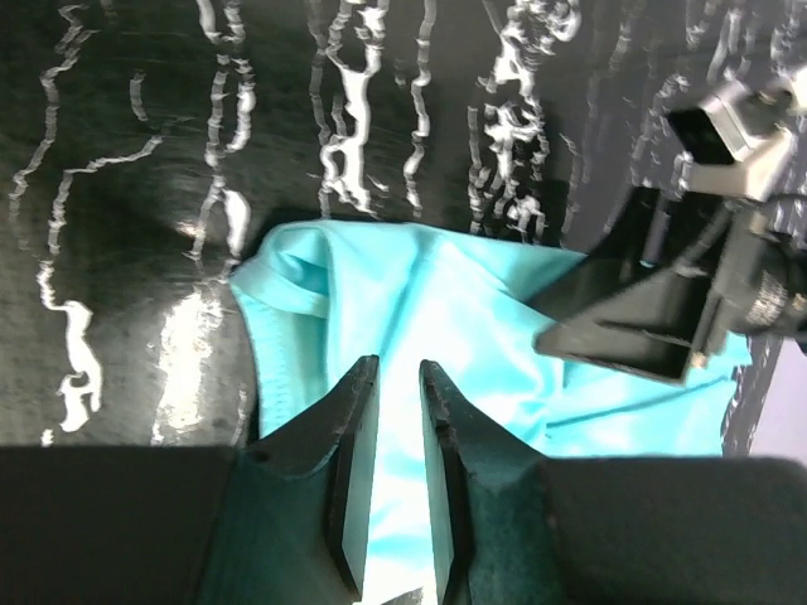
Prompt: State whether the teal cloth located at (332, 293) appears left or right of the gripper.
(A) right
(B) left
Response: (B)

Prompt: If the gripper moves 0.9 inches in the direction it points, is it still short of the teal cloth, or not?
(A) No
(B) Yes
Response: (B)

